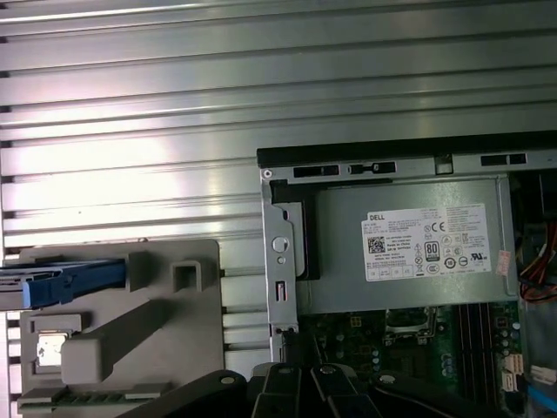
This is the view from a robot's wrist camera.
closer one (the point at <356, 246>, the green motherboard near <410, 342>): the point at <356, 246>
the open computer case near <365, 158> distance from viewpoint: 204 millimetres
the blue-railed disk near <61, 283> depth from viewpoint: 235 millimetres
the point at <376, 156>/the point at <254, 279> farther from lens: the point at <254, 279>
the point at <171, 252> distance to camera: 369 millimetres
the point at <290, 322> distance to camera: 196 millimetres
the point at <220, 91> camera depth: 380 millimetres
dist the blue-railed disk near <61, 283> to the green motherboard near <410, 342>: 314 millimetres
